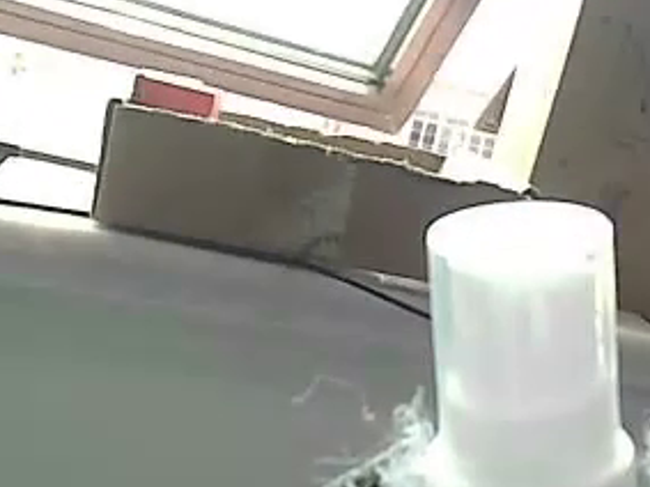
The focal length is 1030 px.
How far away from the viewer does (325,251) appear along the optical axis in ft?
1.509

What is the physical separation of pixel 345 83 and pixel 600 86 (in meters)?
0.397

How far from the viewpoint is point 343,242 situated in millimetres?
460

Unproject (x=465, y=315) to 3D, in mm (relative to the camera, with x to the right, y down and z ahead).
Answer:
(15, 8, 108)

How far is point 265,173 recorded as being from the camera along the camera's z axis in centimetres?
44.4

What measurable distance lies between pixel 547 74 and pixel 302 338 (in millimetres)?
214

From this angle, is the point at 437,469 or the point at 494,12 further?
the point at 494,12

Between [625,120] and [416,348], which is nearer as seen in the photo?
[416,348]

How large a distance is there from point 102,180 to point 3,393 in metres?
0.103

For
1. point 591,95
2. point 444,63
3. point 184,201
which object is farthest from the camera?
point 444,63

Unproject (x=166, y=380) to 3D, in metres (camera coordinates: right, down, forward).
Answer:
(-0.070, 0.061, 0.477)

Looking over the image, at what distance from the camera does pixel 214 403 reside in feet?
1.591

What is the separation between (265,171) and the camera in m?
0.443

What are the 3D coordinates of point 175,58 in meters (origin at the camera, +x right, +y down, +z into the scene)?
(-0.118, -0.148, 0.877)

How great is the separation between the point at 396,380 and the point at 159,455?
11.6cm

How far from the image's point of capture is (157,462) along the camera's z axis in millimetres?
483

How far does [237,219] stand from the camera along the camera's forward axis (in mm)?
448

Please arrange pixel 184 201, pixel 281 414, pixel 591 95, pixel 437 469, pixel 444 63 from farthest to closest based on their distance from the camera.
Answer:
pixel 444 63, pixel 591 95, pixel 281 414, pixel 184 201, pixel 437 469

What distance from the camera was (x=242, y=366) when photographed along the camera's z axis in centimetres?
48.5

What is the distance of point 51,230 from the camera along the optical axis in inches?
16.98

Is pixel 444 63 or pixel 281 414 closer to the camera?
pixel 281 414

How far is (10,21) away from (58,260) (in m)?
0.449

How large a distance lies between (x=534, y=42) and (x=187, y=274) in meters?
0.287
